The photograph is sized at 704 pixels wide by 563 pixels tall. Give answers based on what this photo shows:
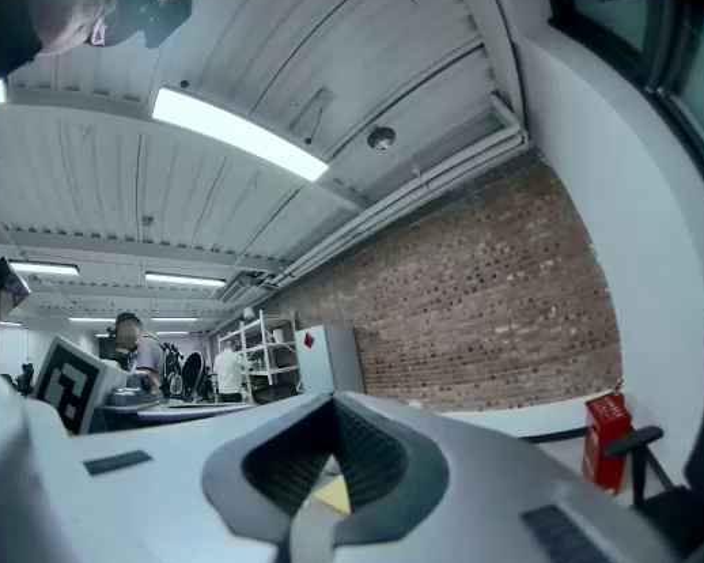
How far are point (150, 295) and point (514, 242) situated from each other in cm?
553.7

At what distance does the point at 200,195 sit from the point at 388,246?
6.751 ft

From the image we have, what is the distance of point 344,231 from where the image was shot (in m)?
2.249

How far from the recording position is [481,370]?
63.12 inches

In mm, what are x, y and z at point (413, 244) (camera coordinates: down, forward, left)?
(-400, 2159, -662)

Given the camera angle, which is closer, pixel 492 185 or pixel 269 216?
pixel 492 185

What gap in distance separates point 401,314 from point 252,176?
2.023m

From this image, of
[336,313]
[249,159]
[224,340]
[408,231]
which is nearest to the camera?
[249,159]

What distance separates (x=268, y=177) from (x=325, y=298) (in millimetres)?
1756

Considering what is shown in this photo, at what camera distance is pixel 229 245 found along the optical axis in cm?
254.6

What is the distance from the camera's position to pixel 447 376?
1787mm

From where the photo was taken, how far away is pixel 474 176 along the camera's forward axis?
5.850 feet

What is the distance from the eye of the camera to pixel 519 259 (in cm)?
150.6

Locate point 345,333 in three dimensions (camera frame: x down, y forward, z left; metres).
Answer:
(0.614, 2.360, 0.068)

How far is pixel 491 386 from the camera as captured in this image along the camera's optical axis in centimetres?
152.5

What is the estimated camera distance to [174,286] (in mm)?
3139

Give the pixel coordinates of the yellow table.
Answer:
(333, 494)

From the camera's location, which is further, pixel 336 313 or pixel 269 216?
pixel 336 313
